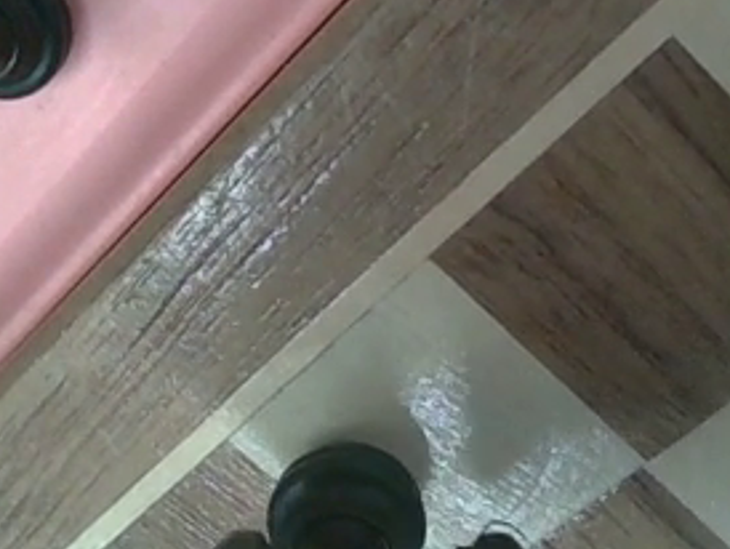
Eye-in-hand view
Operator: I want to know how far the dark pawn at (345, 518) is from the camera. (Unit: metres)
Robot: 0.10 metres
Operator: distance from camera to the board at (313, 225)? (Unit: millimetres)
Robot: 99 millimetres
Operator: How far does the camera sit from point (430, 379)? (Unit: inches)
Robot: 4 inches
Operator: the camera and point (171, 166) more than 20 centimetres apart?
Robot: No
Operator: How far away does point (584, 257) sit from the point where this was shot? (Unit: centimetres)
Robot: 10 centimetres
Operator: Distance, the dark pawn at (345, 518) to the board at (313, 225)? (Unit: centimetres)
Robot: 3 centimetres
